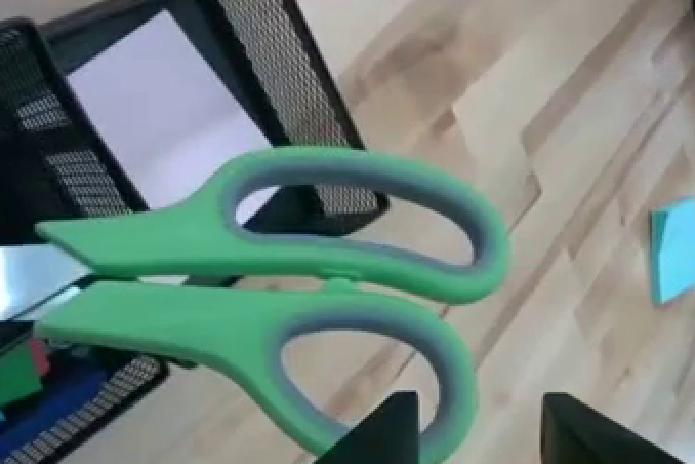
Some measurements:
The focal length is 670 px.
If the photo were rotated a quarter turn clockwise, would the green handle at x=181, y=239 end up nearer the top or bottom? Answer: top
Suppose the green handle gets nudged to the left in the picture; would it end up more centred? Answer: no
